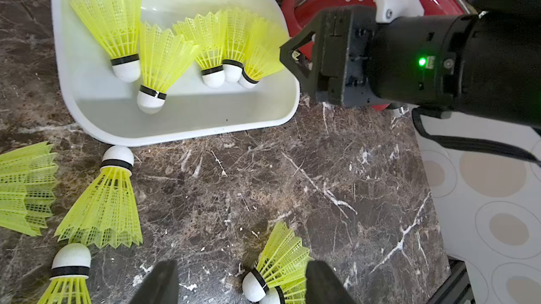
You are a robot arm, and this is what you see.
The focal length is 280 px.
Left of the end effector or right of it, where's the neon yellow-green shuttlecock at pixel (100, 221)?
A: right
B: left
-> B: left
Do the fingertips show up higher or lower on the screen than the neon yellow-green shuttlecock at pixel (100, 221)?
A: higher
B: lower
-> B: lower
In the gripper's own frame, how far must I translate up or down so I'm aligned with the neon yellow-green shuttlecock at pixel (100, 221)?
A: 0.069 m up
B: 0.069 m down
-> B: 0.069 m down
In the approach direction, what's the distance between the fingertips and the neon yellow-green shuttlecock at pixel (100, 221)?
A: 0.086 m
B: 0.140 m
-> A: 0.086 m
